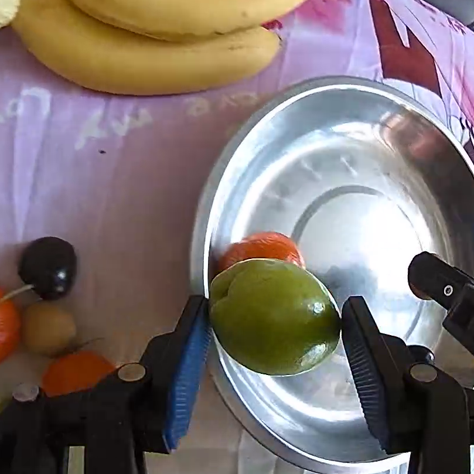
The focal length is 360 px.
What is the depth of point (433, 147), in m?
0.245
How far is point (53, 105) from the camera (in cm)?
15.7
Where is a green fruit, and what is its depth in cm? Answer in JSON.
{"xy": [273, 317], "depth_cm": 10.7}
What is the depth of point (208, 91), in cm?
20.3
